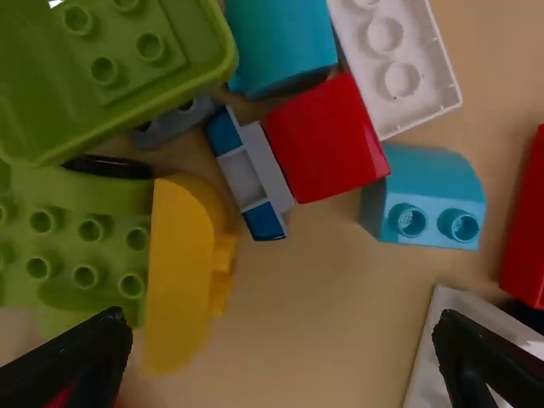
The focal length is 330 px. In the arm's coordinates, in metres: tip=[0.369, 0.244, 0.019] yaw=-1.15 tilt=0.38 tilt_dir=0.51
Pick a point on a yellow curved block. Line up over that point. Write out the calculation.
Yellow curved block: at (193, 248)
Where the gripper would land: (284, 283)
Error right in the image: about -0.026 m
Error up in the image: about 0.022 m
Image right, in the arm's axes = (cos(yaw), sin(yaw)) = (cos(-1.15), sin(-1.15)) = (0.408, -0.913)
Image up, in the arm's axes = (-sin(yaw), cos(yaw)) = (0.913, 0.408)
Move = error right * image right + error up * image up = -0.026 * (0.408, -0.913) + 0.022 * (0.913, 0.408) = (0.009, 0.033) m
Goal = tip + move = (0.369, 0.244) + (0.009, 0.033) = (0.378, 0.277) m
Length of the move = sqrt(0.009^2 + 0.033^2) = 0.034 m
Lined up already (within 0.02 m)? 0.034 >= 0.02, so no
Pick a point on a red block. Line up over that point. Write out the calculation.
Red block: at (321, 136)
Where the gripper would land: (284, 283)
Error right in the image: about 0.013 m
Error up in the image: about 0.056 m
Image right, in the arm's axes = (cos(yaw), sin(yaw)) = (cos(-1.15), sin(-1.15)) = (0.408, -0.913)
Image up, in the arm's axes = (-sin(yaw), cos(yaw)) = (0.913, 0.408)
Move = error right * image right + error up * image up = 0.013 * (0.408, -0.913) + 0.056 * (0.913, 0.408) = (0.056, 0.011) m
Goal = tip + move = (0.369, 0.244) + (0.056, 0.011) = (0.425, 0.255) m
Length of the move = sqrt(0.056^2 + 0.011^2) = 0.057 m
Lined up already (within 0.02 m)? 0.057 >= 0.02, so no
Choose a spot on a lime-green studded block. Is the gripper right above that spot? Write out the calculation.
Lime-green studded block: at (74, 229)
Where the gripper would land: (284, 283)
Error right in the image: about -0.068 m
Error up in the image: about 0.027 m
Image right, in the arm's axes = (cos(yaw), sin(yaw)) = (cos(-1.15), sin(-1.15)) = (0.408, -0.913)
Image up, in the arm's axes = (-sin(yaw), cos(yaw)) = (0.913, 0.408)
Move = error right * image right + error up * image up = -0.068 * (0.408, -0.913) + 0.027 * (0.913, 0.408) = (-0.003, 0.073) m
Goal = tip + move = (0.369, 0.244) + (-0.003, 0.073) = (0.366, 0.317) m
Length of the move = sqrt((-0.003)^2 + 0.073^2) = 0.073 m
Lined up (within 0.02 m)? 0.073 >= 0.02, so no
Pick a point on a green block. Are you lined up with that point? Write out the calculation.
Green block: at (91, 68)
Where the gripper would land: (284, 283)
Error right in the image: about -0.057 m
Error up in the image: about 0.077 m
Image right, in the arm's axes = (cos(yaw), sin(yaw)) = (cos(-1.15), sin(-1.15)) = (0.408, -0.913)
Image up, in the arm's axes = (-sin(yaw), cos(yaw)) = (0.913, 0.408)
Move = error right * image right + error up * image up = -0.057 * (0.408, -0.913) + 0.077 * (0.913, 0.408) = (0.047, 0.083) m
Goal = tip + move = (0.369, 0.244) + (0.047, 0.083) = (0.416, 0.327) m
Length of the move = sqrt(0.047^2 + 0.083^2) = 0.095 m
Lined up (within 0.02 m)? 0.095 >= 0.02, so no
